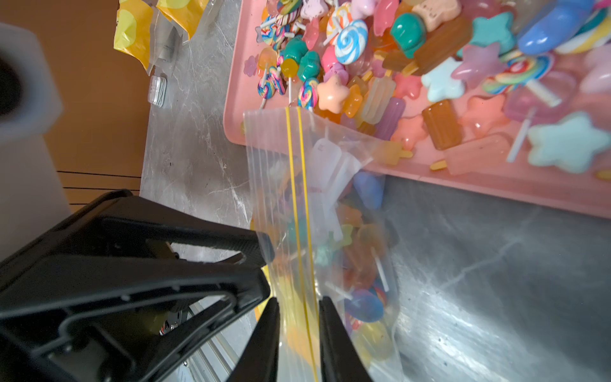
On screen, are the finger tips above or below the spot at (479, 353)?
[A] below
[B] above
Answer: B
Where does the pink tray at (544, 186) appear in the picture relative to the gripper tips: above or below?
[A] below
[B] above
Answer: B
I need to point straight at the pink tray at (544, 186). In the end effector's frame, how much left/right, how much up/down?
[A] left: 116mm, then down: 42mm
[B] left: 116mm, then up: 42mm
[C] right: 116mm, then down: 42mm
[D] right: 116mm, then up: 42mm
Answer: D
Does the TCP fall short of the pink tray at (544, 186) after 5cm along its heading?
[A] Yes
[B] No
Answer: B
